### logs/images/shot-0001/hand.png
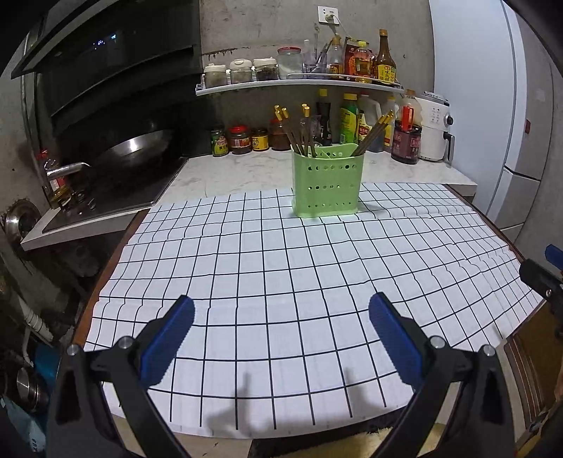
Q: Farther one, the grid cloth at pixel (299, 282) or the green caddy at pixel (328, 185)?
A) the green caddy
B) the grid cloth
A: A) the green caddy
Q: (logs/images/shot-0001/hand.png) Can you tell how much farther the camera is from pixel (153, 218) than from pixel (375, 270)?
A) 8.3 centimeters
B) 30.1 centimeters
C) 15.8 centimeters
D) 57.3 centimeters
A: C) 15.8 centimeters
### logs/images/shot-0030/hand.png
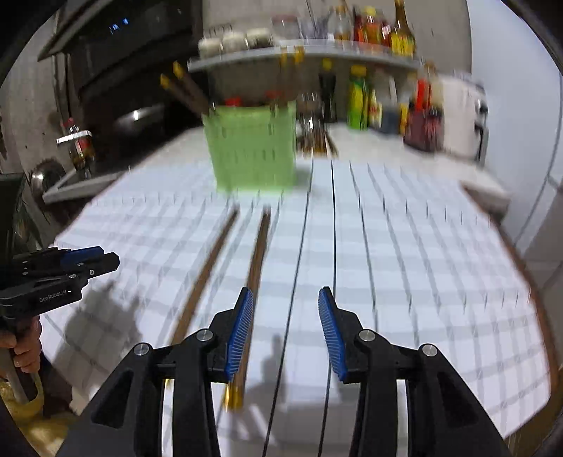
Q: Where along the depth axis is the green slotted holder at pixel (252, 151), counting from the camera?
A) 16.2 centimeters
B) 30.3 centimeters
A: B) 30.3 centimeters
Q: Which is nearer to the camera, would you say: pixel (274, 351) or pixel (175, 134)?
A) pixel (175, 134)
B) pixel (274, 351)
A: B) pixel (274, 351)
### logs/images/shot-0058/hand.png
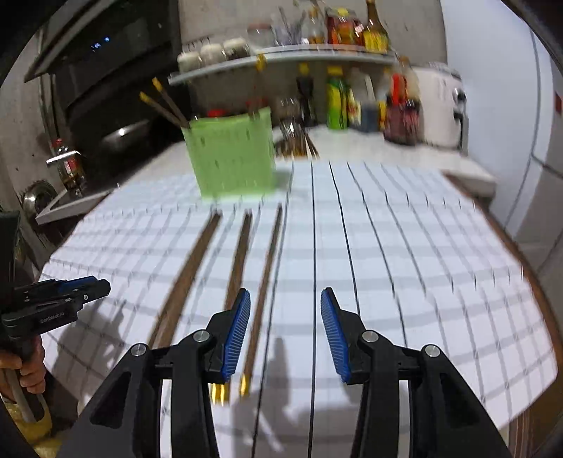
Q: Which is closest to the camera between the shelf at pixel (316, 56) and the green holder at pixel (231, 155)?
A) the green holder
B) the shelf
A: A) the green holder
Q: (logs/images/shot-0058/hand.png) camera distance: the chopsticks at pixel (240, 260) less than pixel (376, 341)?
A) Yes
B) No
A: B) No
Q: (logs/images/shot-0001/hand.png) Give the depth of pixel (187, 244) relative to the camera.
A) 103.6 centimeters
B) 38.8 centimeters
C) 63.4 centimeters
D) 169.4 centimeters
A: B) 38.8 centimeters
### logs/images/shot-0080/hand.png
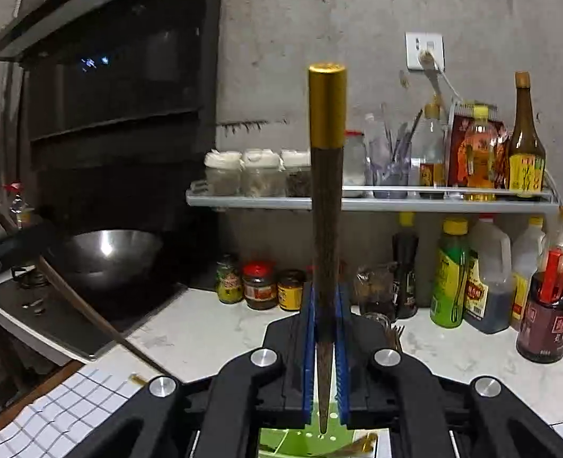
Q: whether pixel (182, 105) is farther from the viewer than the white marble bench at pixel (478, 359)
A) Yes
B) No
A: A) Yes
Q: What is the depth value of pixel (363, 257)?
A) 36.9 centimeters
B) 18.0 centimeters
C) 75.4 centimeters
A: C) 75.4 centimeters
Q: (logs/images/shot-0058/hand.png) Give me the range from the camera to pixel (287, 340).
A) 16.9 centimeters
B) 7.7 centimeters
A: A) 16.9 centimeters
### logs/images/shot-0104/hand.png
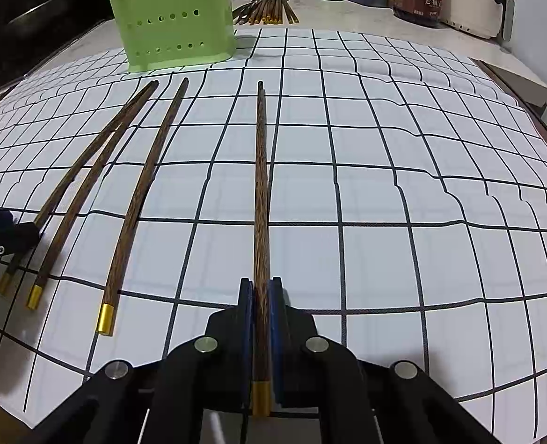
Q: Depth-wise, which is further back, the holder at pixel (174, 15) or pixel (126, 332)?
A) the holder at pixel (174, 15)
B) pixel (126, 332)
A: A) the holder at pixel (174, 15)
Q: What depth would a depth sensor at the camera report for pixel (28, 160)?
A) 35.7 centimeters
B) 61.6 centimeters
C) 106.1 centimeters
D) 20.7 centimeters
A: D) 20.7 centimeters
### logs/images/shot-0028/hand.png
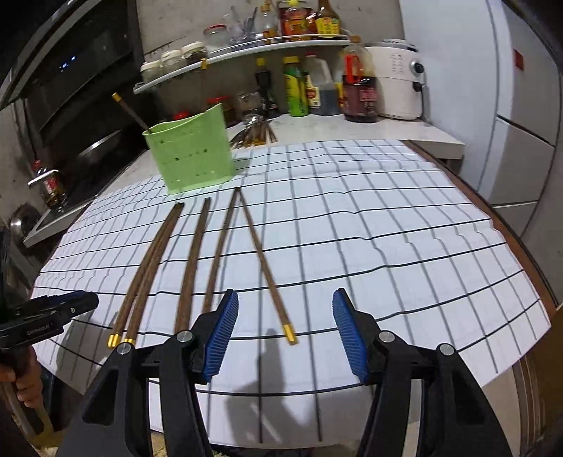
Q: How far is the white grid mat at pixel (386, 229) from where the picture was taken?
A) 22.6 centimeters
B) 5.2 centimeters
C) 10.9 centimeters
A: A) 22.6 centimeters
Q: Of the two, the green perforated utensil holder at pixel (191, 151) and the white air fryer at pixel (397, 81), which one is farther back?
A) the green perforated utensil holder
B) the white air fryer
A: B) the white air fryer
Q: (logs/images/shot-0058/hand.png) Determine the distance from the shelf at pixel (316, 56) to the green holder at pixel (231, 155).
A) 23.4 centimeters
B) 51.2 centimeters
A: B) 51.2 centimeters
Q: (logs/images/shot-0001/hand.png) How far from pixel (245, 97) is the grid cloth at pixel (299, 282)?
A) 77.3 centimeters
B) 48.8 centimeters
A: A) 77.3 centimeters
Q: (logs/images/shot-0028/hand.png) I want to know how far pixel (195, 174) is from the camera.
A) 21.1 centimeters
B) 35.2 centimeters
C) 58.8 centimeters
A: B) 35.2 centimeters
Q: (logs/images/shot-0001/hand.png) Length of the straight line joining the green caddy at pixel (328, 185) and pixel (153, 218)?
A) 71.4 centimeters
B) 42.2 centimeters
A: B) 42.2 centimeters
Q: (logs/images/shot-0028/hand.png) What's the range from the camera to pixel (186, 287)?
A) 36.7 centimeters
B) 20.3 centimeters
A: B) 20.3 centimeters
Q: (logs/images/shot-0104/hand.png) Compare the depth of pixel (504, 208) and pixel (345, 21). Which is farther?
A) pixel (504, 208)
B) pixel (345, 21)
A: B) pixel (345, 21)
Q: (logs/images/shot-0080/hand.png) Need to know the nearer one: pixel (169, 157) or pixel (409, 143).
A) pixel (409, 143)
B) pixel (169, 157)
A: A) pixel (409, 143)
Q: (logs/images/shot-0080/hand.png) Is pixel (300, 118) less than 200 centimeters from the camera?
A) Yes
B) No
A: A) Yes
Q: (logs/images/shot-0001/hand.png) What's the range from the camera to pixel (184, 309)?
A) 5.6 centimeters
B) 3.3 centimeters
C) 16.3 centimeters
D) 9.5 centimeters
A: D) 9.5 centimeters
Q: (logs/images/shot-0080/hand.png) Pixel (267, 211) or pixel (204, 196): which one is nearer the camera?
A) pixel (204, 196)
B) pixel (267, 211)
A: A) pixel (204, 196)
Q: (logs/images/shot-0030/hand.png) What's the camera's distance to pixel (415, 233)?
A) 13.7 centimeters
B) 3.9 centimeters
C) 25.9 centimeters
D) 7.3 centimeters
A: C) 25.9 centimeters
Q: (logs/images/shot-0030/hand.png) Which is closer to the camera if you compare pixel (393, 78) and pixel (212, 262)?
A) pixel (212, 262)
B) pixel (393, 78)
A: A) pixel (212, 262)
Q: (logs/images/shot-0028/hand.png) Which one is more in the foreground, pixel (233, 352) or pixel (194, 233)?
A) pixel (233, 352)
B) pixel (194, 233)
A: A) pixel (233, 352)
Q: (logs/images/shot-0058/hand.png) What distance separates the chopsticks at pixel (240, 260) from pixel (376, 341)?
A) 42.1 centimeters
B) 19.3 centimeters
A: B) 19.3 centimeters
